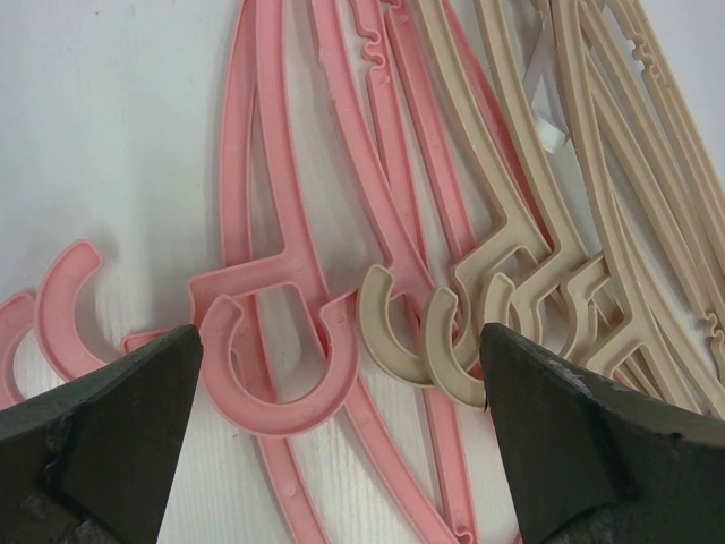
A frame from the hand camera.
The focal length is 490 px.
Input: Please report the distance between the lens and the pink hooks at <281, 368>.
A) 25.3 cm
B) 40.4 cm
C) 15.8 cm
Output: A
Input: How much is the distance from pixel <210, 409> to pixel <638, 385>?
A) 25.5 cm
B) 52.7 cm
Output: A
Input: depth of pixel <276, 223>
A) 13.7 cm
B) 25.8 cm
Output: B
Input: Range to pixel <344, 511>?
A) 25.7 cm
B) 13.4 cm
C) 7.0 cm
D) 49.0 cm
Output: A
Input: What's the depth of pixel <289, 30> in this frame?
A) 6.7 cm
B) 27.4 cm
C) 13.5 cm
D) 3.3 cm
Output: B
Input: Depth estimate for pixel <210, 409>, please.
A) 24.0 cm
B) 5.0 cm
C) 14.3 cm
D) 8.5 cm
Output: A
